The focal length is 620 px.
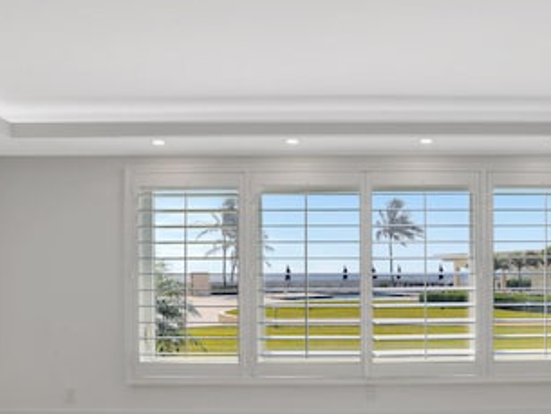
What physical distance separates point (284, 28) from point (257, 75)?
27.9 inches

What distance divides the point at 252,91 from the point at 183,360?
223 cm

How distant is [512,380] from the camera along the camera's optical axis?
4.63 m

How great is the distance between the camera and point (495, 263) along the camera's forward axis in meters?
4.78

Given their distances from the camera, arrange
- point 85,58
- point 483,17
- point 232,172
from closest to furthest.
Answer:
point 483,17 → point 85,58 → point 232,172

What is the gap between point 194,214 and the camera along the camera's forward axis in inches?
202

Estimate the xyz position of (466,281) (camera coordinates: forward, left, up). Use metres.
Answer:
(4.77, -1.53, -0.58)

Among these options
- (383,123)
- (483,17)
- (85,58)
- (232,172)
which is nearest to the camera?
(483,17)

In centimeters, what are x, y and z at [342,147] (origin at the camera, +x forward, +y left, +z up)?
(475, -52, 44)

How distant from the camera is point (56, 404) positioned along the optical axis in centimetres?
513

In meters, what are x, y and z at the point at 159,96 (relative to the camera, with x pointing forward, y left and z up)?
(4.26, 0.72, 0.69)

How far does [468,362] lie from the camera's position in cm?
470

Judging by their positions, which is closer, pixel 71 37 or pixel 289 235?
pixel 71 37

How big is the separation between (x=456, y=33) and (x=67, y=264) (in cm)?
359

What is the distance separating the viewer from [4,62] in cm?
374

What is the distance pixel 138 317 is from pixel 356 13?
319cm

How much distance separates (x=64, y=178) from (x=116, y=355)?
57.8 inches

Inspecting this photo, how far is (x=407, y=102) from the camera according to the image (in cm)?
415

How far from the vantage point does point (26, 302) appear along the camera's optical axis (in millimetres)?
5238

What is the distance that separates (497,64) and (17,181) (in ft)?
12.6

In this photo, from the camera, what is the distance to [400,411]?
4.72 m

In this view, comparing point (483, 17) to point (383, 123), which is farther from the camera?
point (383, 123)

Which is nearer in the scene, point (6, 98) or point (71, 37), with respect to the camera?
point (71, 37)
